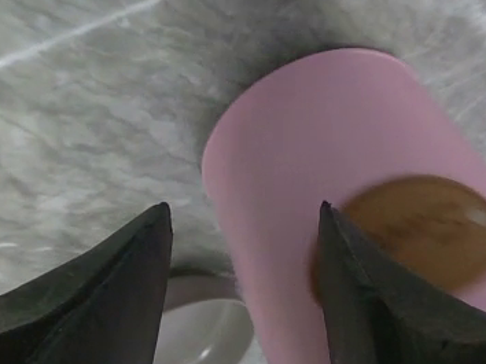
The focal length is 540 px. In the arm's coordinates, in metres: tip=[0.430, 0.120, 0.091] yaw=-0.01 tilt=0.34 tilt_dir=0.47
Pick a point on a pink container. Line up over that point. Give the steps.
Pink container: at (341, 121)
Spot straight below the gripper: (189, 72)
Offset right in the image ≈ 0.042 m
Offset up in the image ≈ -0.001 m
Image right, in the arm's axes = (cos(yaw), sin(yaw)) = (cos(-0.01), sin(-0.01)) = (1.000, -0.010)
Image up, in the arm's axes = (-sin(yaw), cos(yaw)) = (0.010, 1.000)
Move = offset right × image right + offset up × image up = 0.042 × (1.000, -0.010) + (-0.001) × (0.010, 1.000) = (0.042, -0.001) m
New position = tip + move = (0.430, 0.120) + (0.042, -0.001) = (0.472, 0.119) m
Length of the move = √(0.042² + (-0.001)²) = 0.042 m
Already lined up (within 0.02 m)? 0.042 ≥ 0.02, so no
